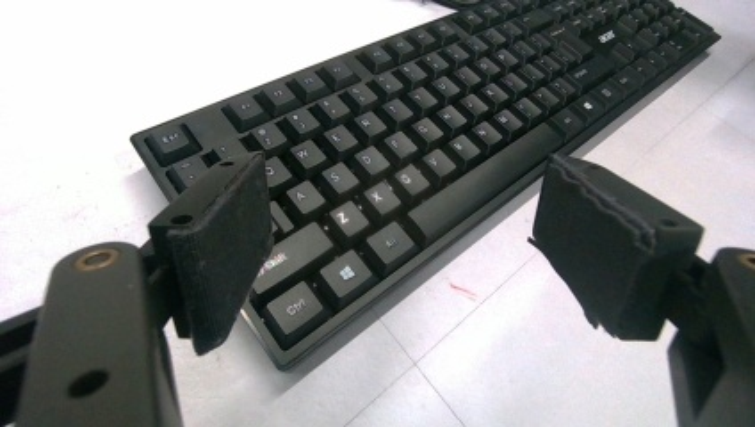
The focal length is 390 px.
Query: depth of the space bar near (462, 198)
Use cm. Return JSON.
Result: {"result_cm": 18.5}
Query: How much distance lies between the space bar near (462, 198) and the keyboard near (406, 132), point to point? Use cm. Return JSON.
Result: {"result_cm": 4.7}
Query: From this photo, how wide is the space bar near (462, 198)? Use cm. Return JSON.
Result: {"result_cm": 1.7}
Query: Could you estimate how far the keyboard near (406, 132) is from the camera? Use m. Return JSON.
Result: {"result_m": 0.204}
